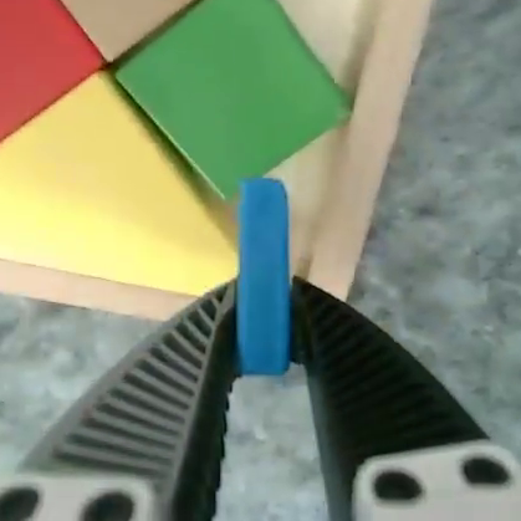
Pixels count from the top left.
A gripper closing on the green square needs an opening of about 3.6 centimetres.
